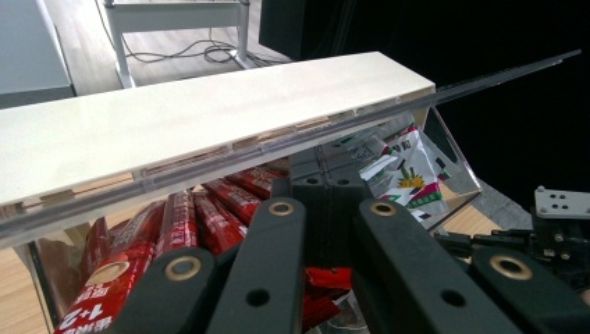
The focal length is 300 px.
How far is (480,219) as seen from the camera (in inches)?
19.75

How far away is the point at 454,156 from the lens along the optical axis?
0.759 feet

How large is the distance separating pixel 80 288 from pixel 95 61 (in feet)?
7.112

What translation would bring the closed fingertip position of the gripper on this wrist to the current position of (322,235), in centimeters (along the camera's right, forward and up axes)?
(-0.1, -2.3, -1.3)

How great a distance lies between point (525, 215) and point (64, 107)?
196.8 centimetres

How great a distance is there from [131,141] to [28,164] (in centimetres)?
3.8

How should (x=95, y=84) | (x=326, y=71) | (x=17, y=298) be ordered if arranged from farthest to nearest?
(x=95, y=84) > (x=17, y=298) > (x=326, y=71)

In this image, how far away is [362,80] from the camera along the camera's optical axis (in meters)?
0.225

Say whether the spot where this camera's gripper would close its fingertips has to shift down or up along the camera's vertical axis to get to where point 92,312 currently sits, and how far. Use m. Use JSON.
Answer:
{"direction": "down", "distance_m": 0.041}

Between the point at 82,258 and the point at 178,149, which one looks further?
the point at 82,258

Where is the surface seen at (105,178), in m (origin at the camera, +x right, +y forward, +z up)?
(-0.078, 0.123, -0.005)

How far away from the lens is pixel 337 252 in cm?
9.2

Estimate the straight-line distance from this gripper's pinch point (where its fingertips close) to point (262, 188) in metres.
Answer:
0.081

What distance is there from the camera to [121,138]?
139 mm

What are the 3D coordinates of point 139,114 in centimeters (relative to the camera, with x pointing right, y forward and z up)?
(-7.9, 15.3, 2.7)

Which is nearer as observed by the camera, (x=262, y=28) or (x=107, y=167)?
(x=107, y=167)

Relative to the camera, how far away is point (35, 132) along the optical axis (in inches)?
5.23

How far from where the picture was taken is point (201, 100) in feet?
0.562

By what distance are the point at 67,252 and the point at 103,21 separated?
8.994ft

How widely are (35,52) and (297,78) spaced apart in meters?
1.720

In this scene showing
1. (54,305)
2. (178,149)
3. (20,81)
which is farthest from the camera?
(20,81)

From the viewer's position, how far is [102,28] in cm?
219.9

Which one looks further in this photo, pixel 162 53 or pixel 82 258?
pixel 162 53

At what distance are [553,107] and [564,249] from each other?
1.119m

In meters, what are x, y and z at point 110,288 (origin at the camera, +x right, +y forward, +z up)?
(-0.069, 0.112, -0.045)

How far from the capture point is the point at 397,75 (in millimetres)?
242

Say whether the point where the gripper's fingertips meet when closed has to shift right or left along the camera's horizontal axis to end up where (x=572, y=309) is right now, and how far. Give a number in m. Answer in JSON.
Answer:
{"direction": "right", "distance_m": 0.034}
